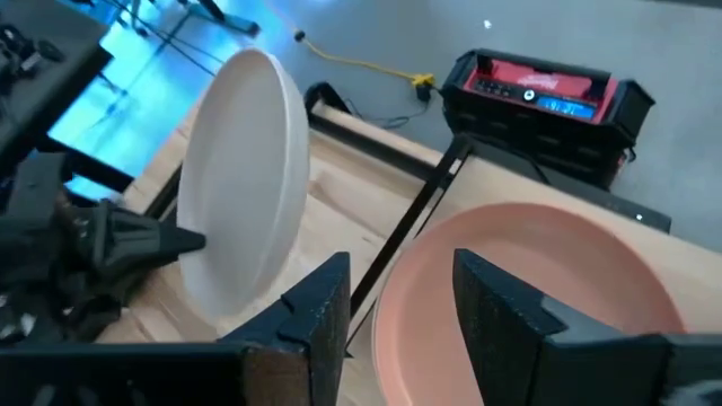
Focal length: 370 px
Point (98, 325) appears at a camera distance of 59.3 cm.
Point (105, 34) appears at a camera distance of 74.1 cm.
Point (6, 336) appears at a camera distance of 22.1 cm.
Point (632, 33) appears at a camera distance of 140.1 cm.
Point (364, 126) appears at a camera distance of 55.3 cm.
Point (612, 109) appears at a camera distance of 89.2 cm.
